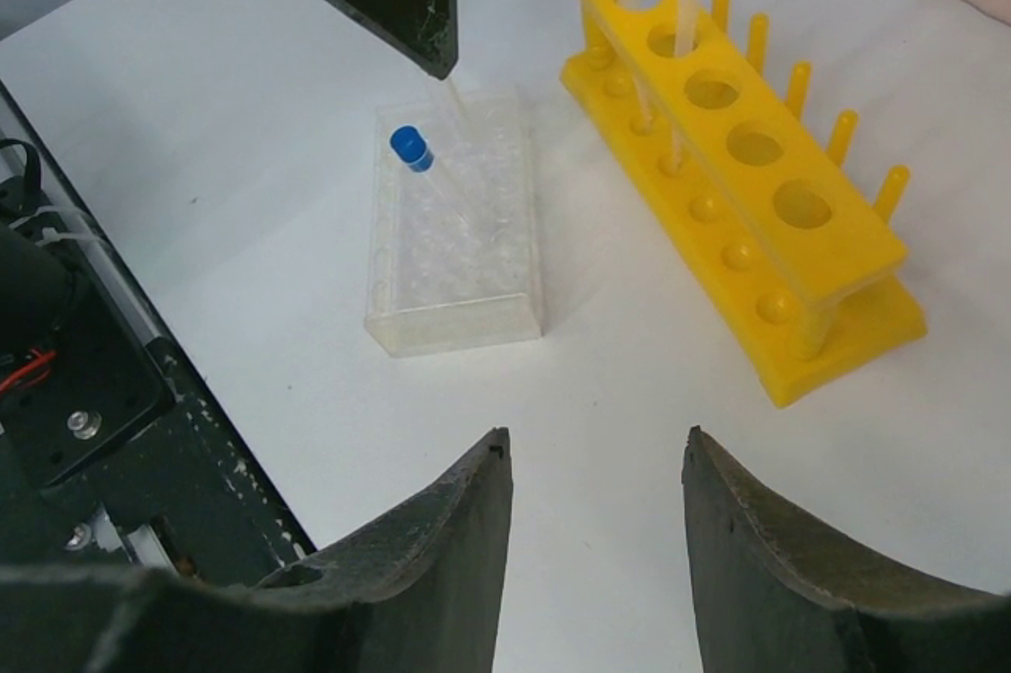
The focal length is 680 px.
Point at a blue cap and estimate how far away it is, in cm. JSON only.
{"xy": [407, 141], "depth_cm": 27.1}
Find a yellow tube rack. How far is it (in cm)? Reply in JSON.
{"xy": [792, 248], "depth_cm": 23.1}
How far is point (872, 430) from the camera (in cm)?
29.4
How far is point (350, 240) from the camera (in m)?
0.36
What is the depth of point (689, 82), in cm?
26.9
